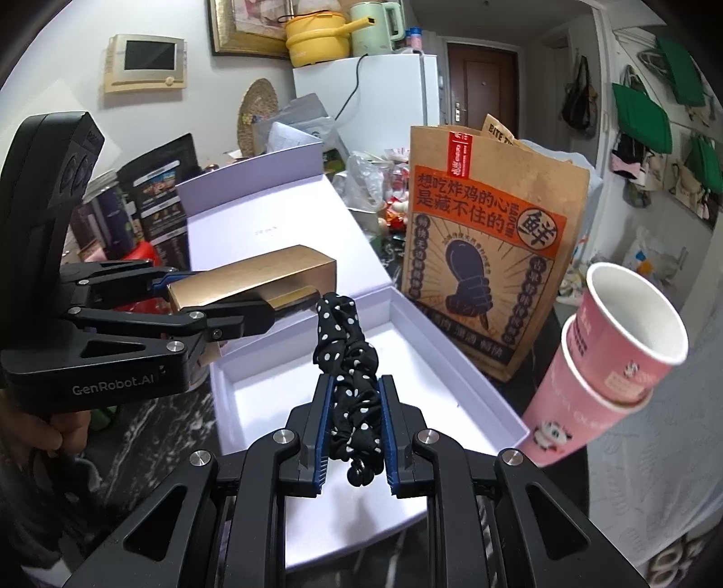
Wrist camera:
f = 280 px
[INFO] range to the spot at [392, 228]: 19.8 inches
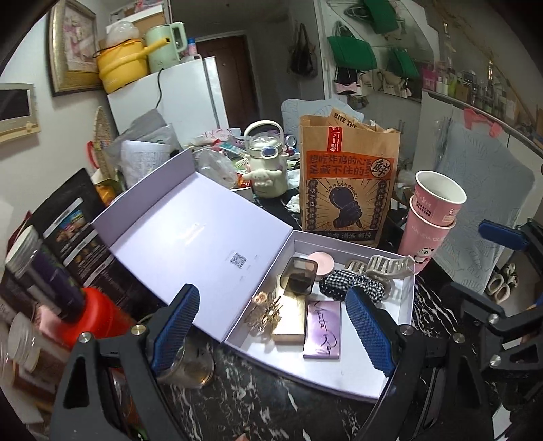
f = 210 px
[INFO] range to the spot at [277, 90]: 101.5 inches
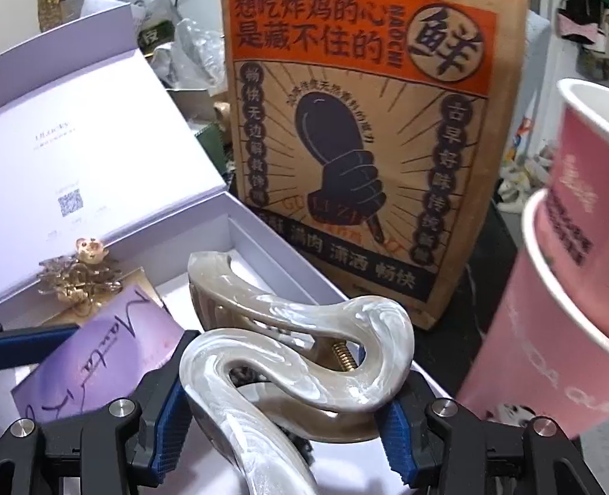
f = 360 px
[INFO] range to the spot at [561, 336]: 3.0 inches
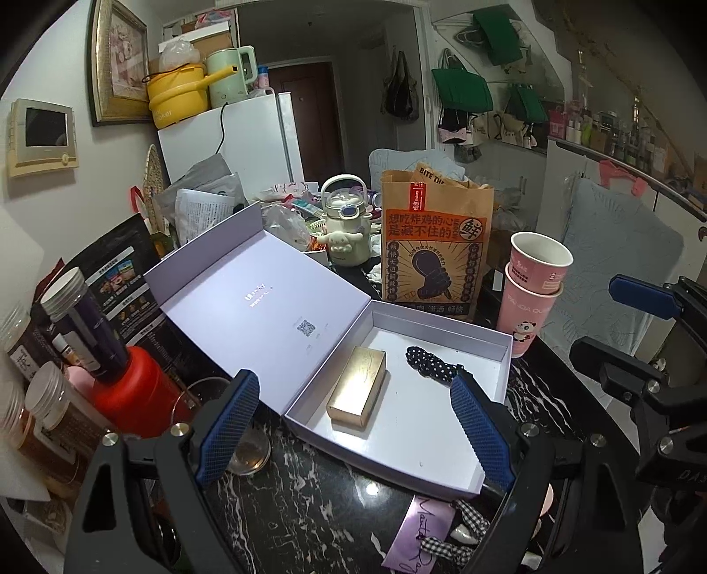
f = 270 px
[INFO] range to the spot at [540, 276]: 10.3 inches
